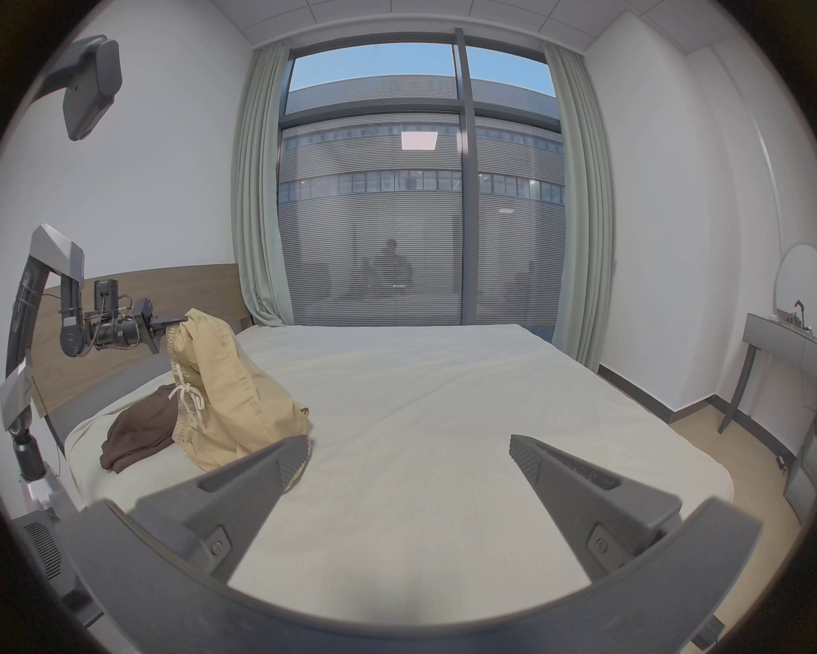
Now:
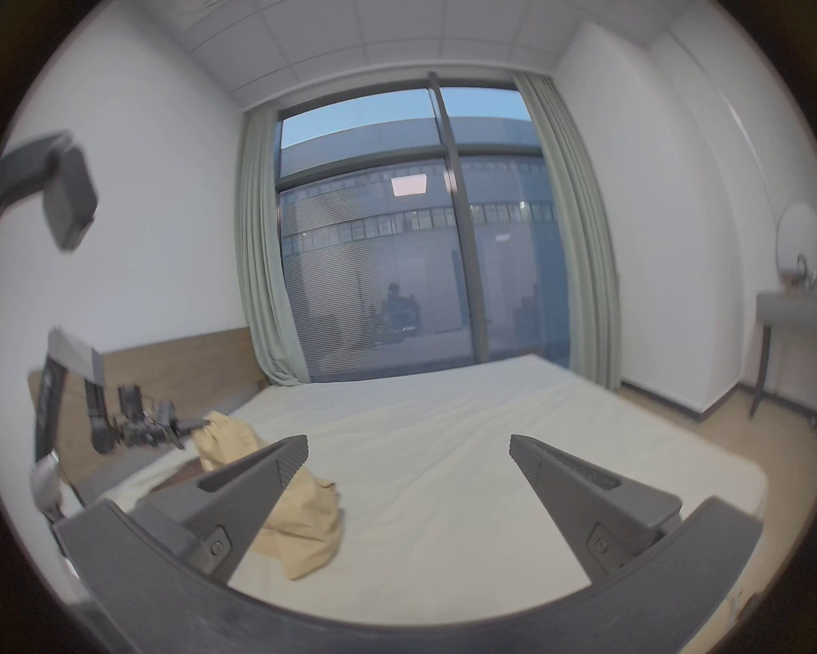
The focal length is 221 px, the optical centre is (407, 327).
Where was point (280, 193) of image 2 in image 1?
[282, 132]
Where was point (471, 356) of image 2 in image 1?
[457, 320]
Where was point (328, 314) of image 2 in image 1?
[320, 262]
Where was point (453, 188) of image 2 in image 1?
[464, 150]
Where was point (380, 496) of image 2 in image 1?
[351, 429]
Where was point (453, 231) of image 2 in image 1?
[457, 193]
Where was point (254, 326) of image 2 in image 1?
[243, 263]
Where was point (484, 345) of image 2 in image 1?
[472, 312]
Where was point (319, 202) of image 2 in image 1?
[325, 146]
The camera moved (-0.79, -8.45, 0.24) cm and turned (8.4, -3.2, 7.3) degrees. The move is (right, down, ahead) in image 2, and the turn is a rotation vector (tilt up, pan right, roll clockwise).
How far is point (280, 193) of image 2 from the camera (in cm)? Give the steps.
Match in image 1: (282, 132)
Lens distortion: too large to triangulate
Depth by eye ≈ 147.6 cm
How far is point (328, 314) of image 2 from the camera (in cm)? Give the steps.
Match in image 1: (320, 262)
Lens distortion: small
Corrected for the turn = (320, 262) rotated by (-8.4, 3.2, -7.3) degrees = (331, 307)
Parallax in y = 307 - 314 = -7 px, too small to triangulate
Depth by eye ≈ 158.6 cm
